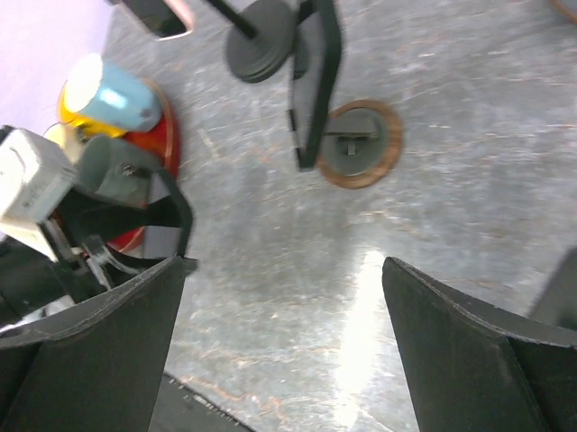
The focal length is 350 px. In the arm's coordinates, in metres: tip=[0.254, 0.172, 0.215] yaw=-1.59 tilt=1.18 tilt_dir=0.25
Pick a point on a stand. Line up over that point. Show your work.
Stand: at (261, 36)
Spot straight below the gripper: (409, 283)
Gap right in the image: about -0.144 m
Gap up in the image: about 0.306 m
Image right, in the arm's axes = (cos(yaw), sin(yaw)) = (cos(-1.59), sin(-1.59)) = (-0.019, -1.000)
Image up, in the arm's axes = (-sin(yaw), cos(yaw)) = (1.000, -0.019)
Move = gap right * image right + gap up * image up = -0.144 * (-0.019, -1.000) + 0.306 * (1.000, -0.019) = (0.309, 0.138) m
Goal = tip + move = (0.254, 0.172) + (0.309, 0.138) = (0.563, 0.310) m
Length of the move = sqrt(0.309^2 + 0.138^2) = 0.338 m
Lined up to begin with (within 0.02 m)? 0.338 >= 0.02, so no
